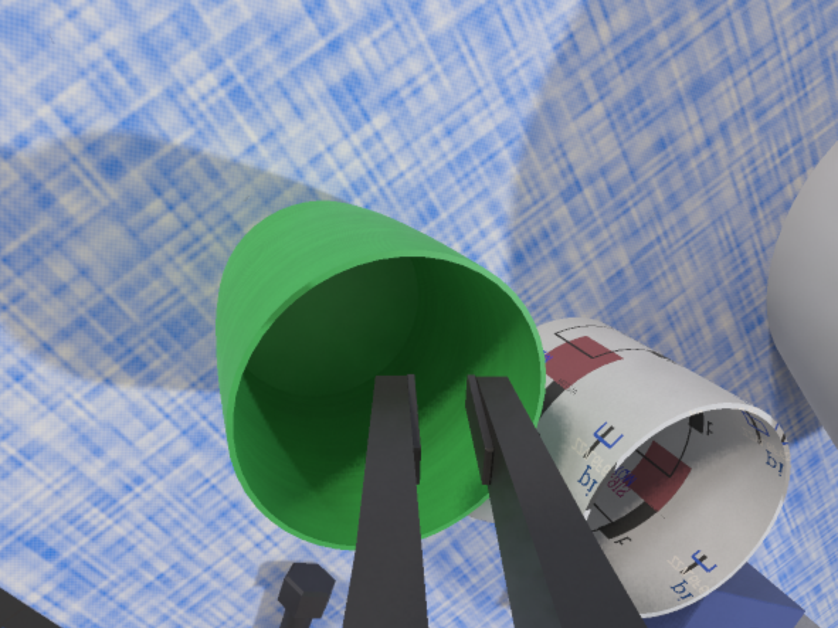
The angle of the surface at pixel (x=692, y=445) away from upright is 0°.
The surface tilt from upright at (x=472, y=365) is 2°.
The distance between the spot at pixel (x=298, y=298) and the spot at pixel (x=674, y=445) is 16.3 cm.
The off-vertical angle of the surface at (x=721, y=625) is 90°.
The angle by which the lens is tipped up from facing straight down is 28°.
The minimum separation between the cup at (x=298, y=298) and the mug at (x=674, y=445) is 1.4 cm.
